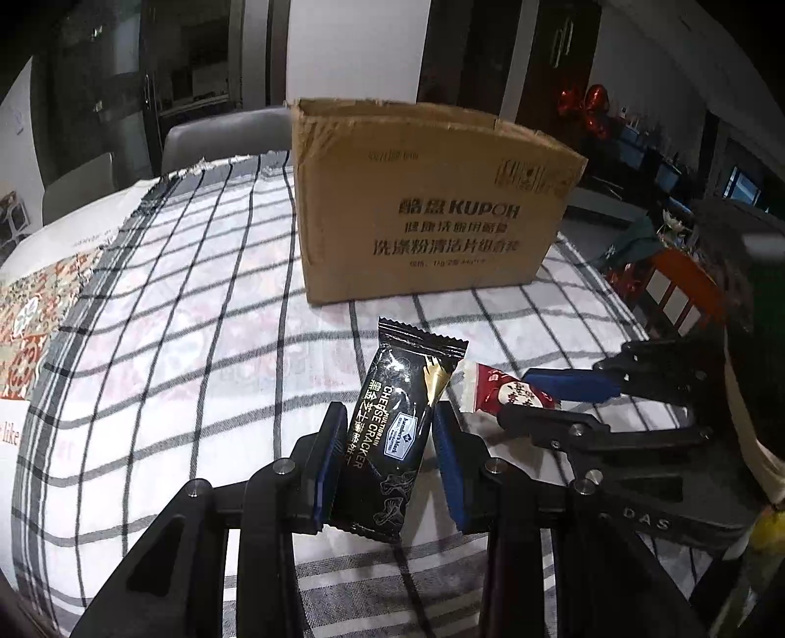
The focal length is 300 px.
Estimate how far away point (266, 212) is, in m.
0.355
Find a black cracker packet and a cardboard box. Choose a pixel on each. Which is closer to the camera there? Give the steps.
Black cracker packet: pixel (393, 432), depth ≈ 11.4 cm
Cardboard box: pixel (432, 206), depth ≈ 19.8 cm
Compare the depths: 11.4 < 19.8
Closer to the camera: black cracker packet
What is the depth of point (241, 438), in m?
0.169
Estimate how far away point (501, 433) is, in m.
0.189
